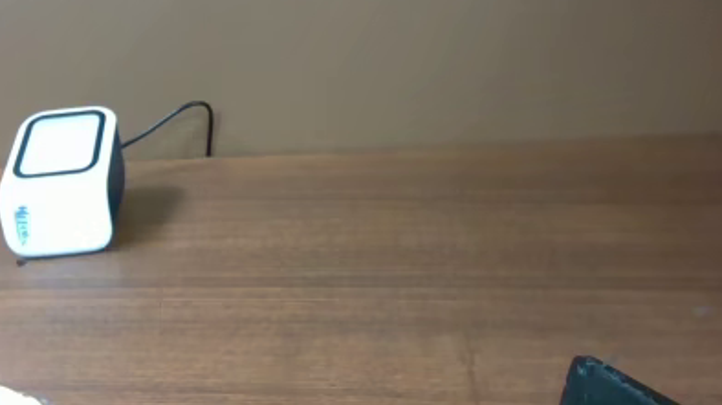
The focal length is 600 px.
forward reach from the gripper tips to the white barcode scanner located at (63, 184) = 0.351 meters
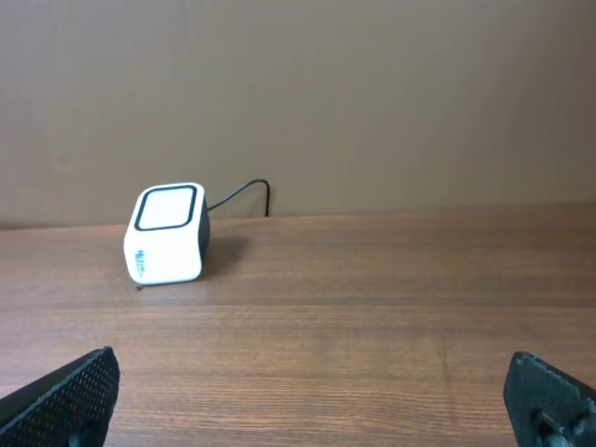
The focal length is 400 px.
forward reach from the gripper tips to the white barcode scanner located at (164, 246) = 0.342 meters
